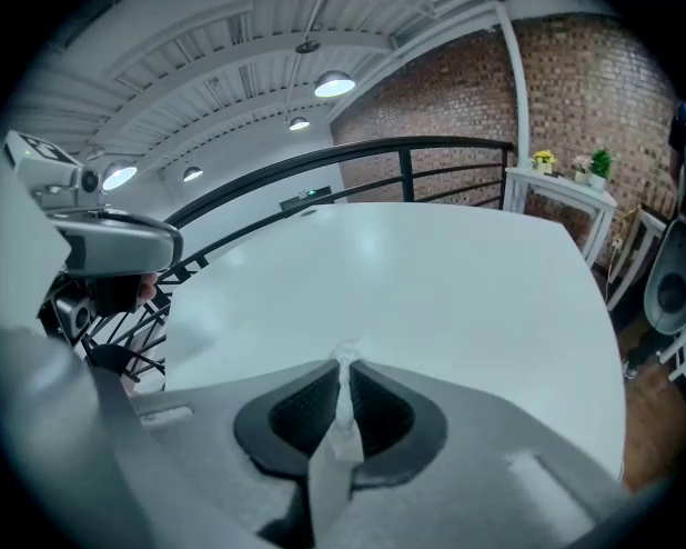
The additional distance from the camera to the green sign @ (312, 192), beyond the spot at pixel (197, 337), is 510.2 centimetres.
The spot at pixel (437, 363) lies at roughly 10.9 centimetres from the camera.
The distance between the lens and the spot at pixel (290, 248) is 35.6 centimetres.
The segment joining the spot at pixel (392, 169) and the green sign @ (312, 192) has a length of 303.5 centimetres.
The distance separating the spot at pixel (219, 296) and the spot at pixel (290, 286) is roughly 15.9 centimetres.
